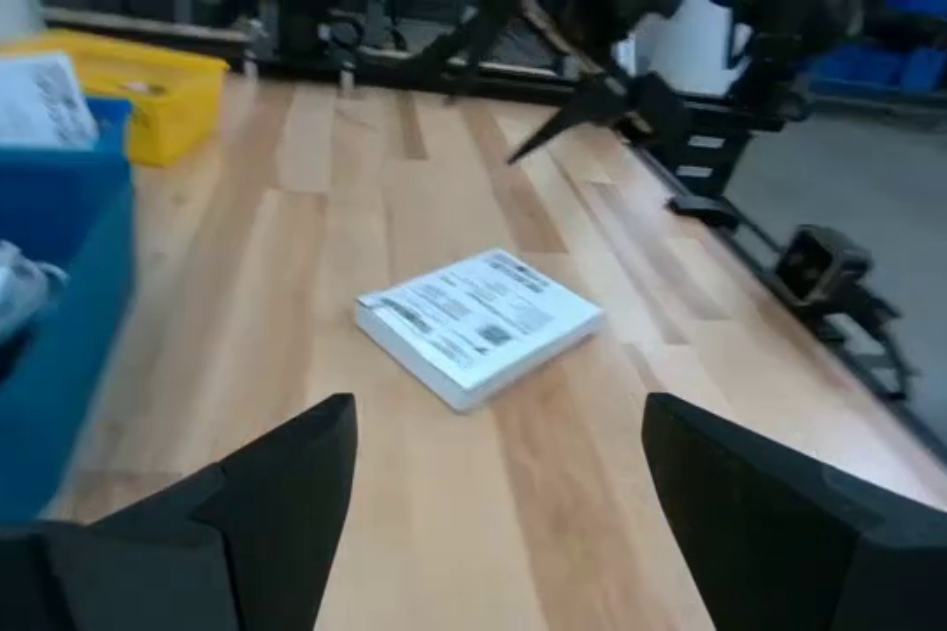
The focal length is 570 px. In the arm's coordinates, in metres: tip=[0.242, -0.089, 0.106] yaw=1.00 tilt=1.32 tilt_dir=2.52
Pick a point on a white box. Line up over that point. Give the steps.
White box: at (479, 318)
Going straight down, the gripper lands: below the picture
Gap right in the picture ≈ 0.023 m
Gap up in the picture ≈ 0.195 m
Picture right, in the arm's axes = (cos(yaw), sin(yaw)) = (cos(1.00), sin(1.00)) = (0.540, 0.841)
Picture up, in the arm's axes = (-sin(yaw), cos(yaw)) = (-0.841, 0.540)
Move = gap right × picture right + gap up × picture up = 0.023 × (0.540, 0.841) + 0.195 × (-0.841, 0.540) = (-0.152, 0.125) m
Target = tip + move = (0.242, -0.089) + (-0.152, 0.125) = (0.090, 0.036) m
Distance to move = √((-0.152)² + 0.125²) = 0.197 m
Lined up already (within 0.02 m)? 0.197 ≥ 0.02, so no
